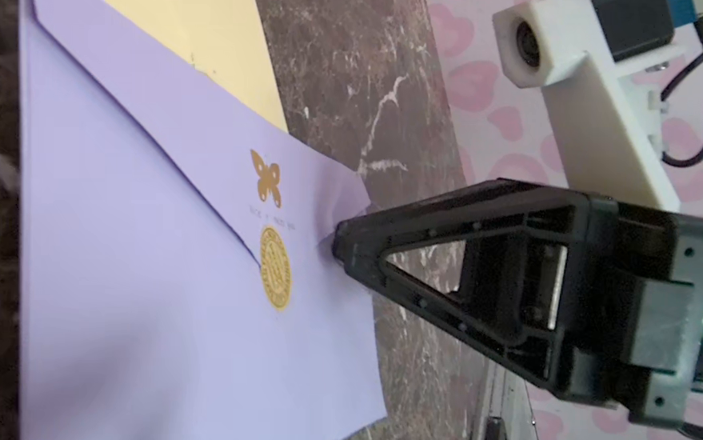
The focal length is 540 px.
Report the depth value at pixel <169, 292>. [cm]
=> Roughly 13 cm from the viewpoint.
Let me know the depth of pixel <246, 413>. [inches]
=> Its depth is about 6 in.
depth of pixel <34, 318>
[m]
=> It's 0.09 m away.
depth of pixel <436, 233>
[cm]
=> Roughly 23 cm.
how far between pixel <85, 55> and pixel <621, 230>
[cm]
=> Roughly 19 cm.
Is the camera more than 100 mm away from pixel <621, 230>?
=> Yes
